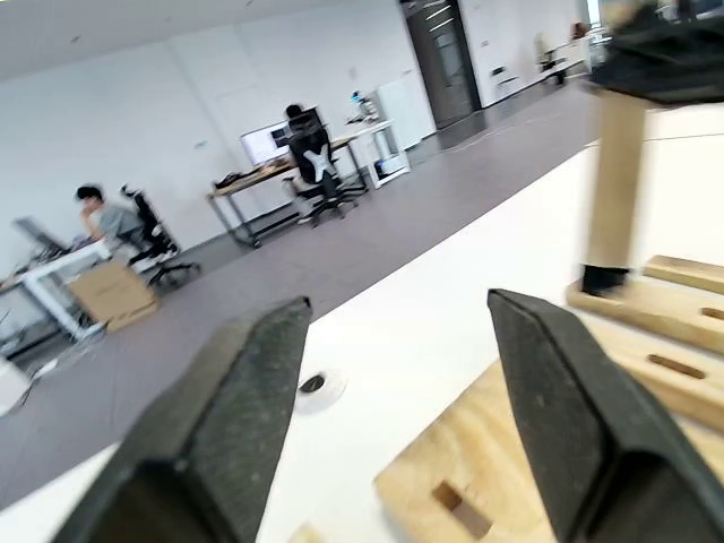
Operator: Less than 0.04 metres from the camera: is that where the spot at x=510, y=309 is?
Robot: No.
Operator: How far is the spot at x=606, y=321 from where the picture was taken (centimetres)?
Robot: 29.4 centimetres.
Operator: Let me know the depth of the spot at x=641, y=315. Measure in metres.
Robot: 0.274 metres.
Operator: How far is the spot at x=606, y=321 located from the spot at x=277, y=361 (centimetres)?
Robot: 31.0 centimetres.
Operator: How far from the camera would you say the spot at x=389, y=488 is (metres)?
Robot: 0.216 metres.
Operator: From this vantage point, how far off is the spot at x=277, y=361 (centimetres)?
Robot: 7.6 centimetres.
